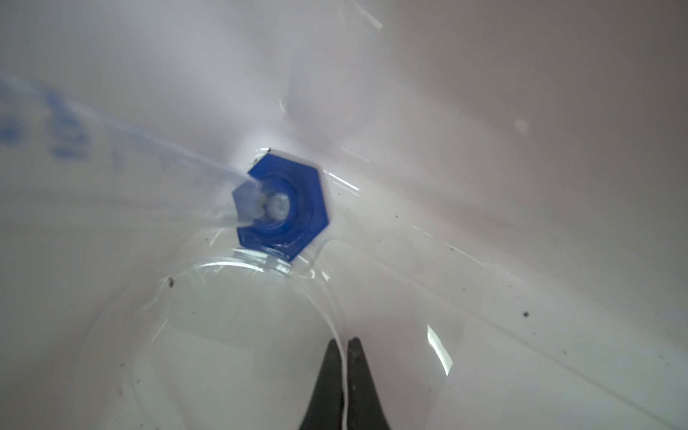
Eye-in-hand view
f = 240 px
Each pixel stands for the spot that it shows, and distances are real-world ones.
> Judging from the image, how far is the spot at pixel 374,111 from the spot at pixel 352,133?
1.3 centimeters
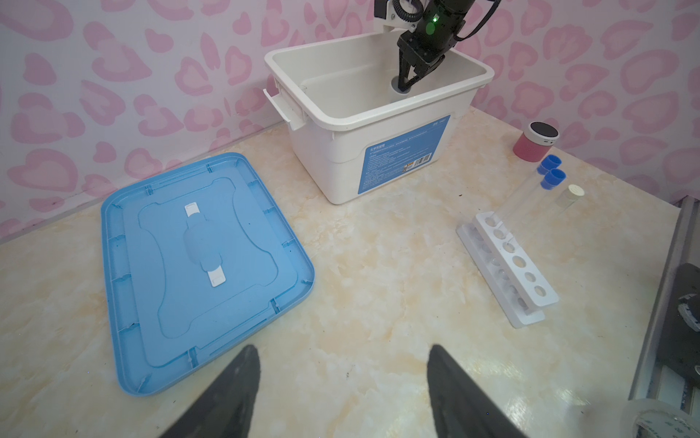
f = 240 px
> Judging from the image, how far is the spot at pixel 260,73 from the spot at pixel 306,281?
43.7 centimeters
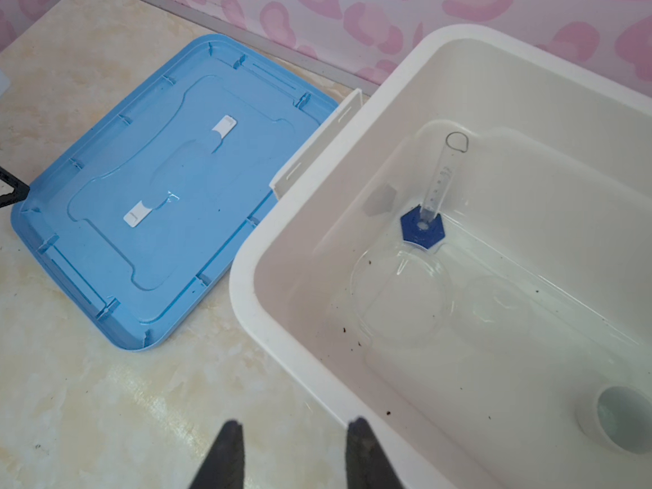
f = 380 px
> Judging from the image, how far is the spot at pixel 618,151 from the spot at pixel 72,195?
49.5 centimeters
